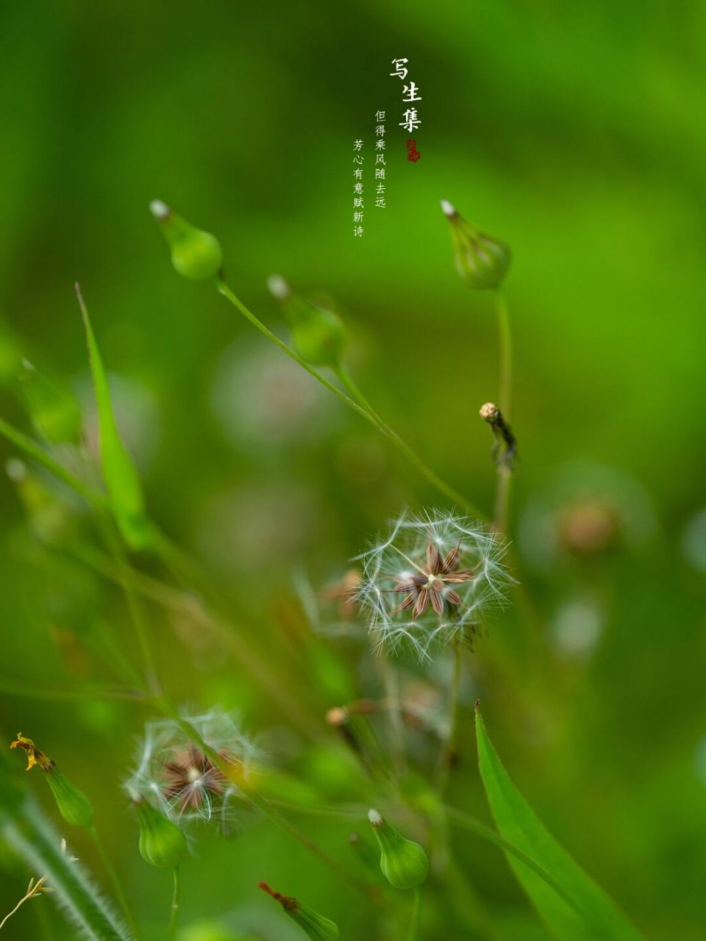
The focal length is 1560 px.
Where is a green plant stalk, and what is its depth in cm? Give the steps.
Location: (349, 402)
Endpoints: (215, 281), (481, 517)
Apparent size = sqrt((481 - 215)**2 + (517 - 281)**2) = 356 px
True size ~ 3.1 cm
Distance = focal length * true size / apparent size = 1560 * 3.1 / 356 = 13.6 cm
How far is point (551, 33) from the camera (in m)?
0.222
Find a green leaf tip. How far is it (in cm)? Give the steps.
Location: (115, 453)
Endpoints: (77, 283), (137, 548)
Apparent size = sqrt((137 - 77)**2 + (548 - 283)**2) = 272 px
True size ~ 2.7 cm
Distance = focal length * true size / apparent size = 1560 * 2.7 / 272 = 15.5 cm
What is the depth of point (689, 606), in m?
0.208
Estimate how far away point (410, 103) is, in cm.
22.9
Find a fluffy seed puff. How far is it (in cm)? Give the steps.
Location: (430, 581)
Endpoints: (370, 625), (496, 535)
Apparent size = sqrt((496 - 370)**2 + (625 - 535)**2) = 155 px
True size ~ 1.4 cm
Distance = focal length * true size / apparent size = 1560 * 1.4 / 155 = 14.1 cm
